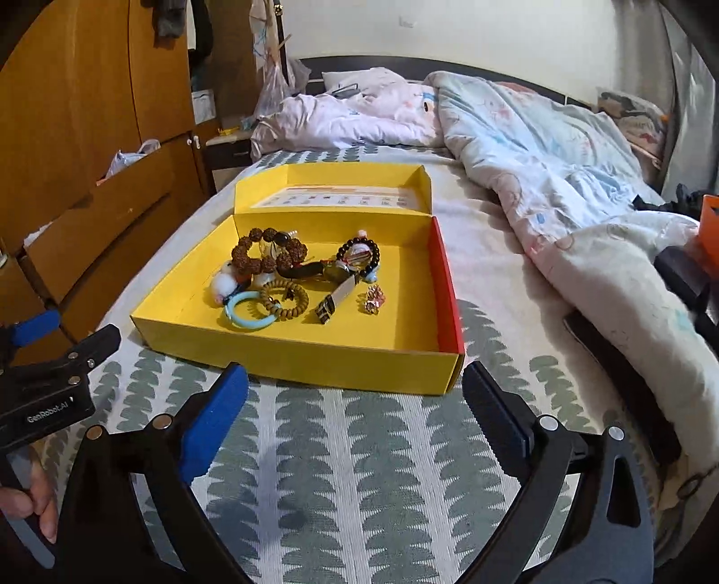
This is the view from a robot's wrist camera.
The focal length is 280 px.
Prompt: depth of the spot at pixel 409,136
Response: About 0.854 meters.

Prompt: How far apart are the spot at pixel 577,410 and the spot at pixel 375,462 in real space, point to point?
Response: Best guess: 0.209 meters.

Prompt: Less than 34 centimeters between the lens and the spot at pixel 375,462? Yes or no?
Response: Yes.

